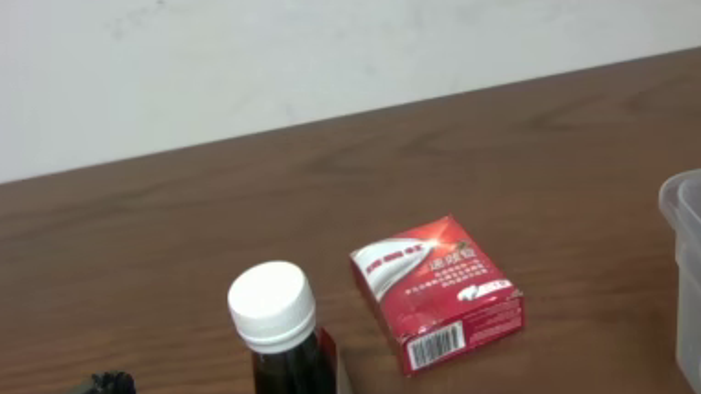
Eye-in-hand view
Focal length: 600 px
Question: Is the red box near x=443, y=295 more than 20 centimetres wide, edge to edge?
Answer: no

